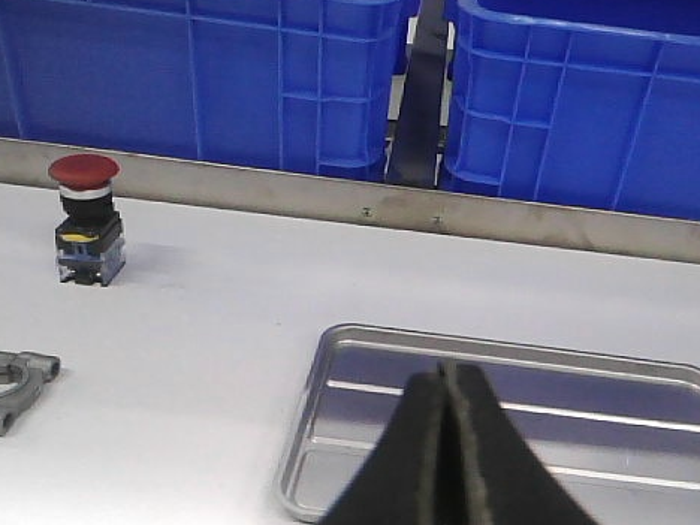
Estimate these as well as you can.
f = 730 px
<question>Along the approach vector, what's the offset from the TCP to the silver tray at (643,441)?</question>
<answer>23.2 cm</answer>
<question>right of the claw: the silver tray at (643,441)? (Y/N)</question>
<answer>Y</answer>
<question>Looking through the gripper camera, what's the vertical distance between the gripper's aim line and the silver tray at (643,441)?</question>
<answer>17.7 cm down</answer>
